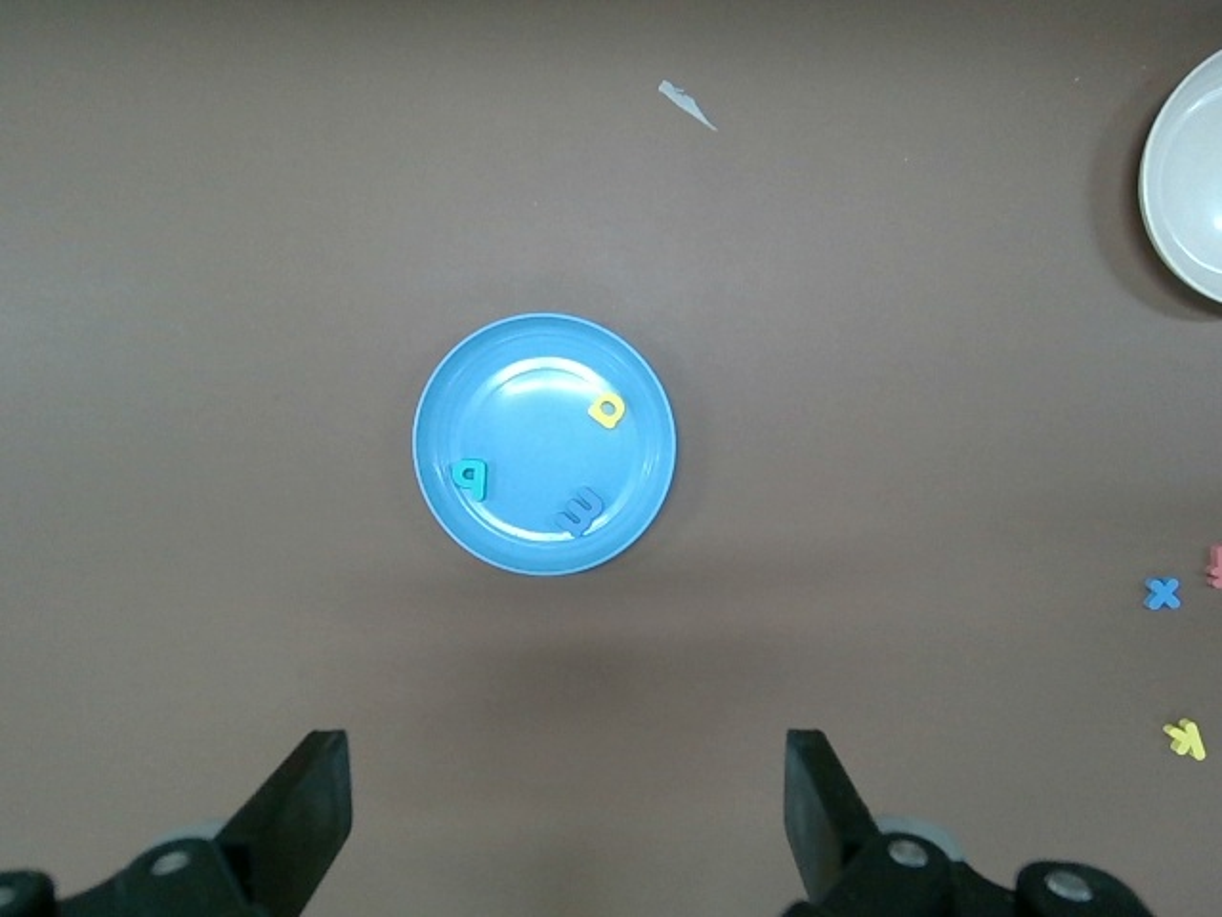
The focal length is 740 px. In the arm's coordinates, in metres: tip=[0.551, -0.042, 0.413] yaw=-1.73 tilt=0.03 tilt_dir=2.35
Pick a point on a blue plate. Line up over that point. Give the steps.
Blue plate: pixel (545, 421)
Going straight down, the gripper lands at: (615, 485)
Gap right in the picture ≈ -0.054 m
Gap up in the picture ≈ 0.050 m
Picture right, in the arm's axes = (cos(yaw), sin(yaw)) = (cos(-1.73), sin(-1.73)) = (-0.159, -0.987)
Picture up, in the arm's axes = (-sin(yaw), cos(yaw)) = (0.987, -0.159)
Move = gap right × picture right + gap up × picture up = -0.054 × (-0.159, -0.987) + 0.050 × (0.987, -0.159) = (0.058, 0.045) m
New position = tip + move = (0.551, -0.042) + (0.058, 0.045) = (0.609, 0.003) m
Distance to move = √(0.058² + 0.045²) = 0.073 m
Lined up before the move (within 0.02 m)? 0.073 ≥ 0.02, so no
